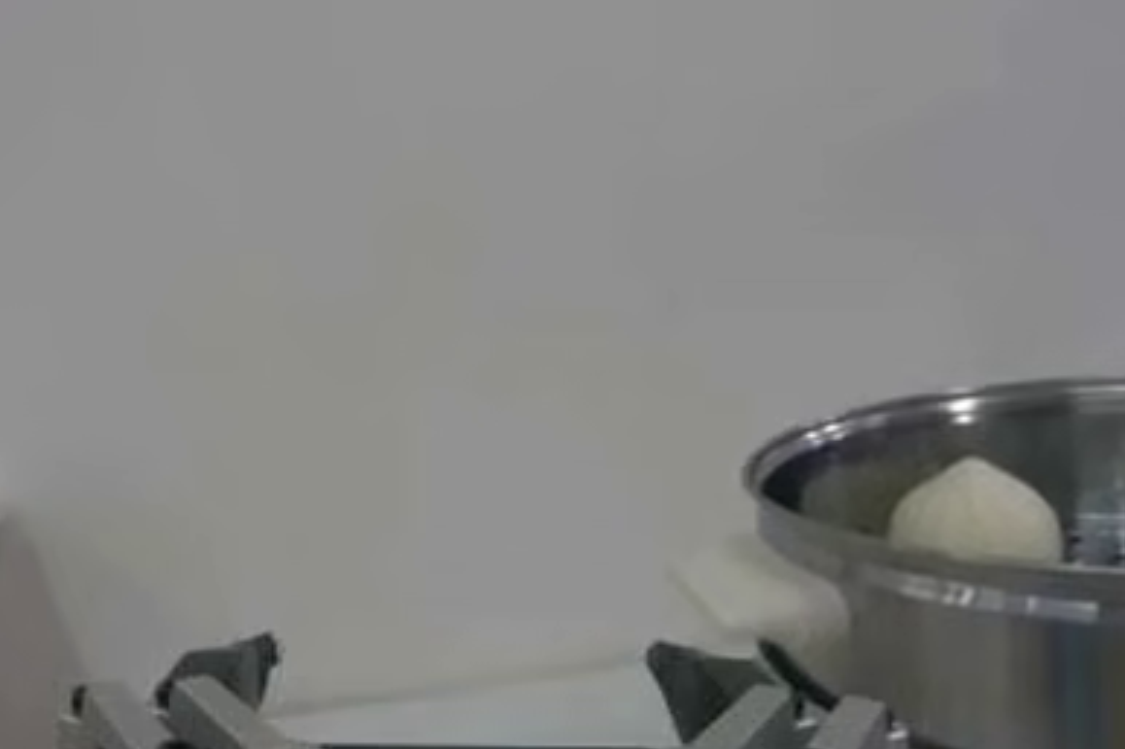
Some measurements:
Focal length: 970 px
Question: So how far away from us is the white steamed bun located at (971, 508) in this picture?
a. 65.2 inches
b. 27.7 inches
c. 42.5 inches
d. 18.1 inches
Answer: d

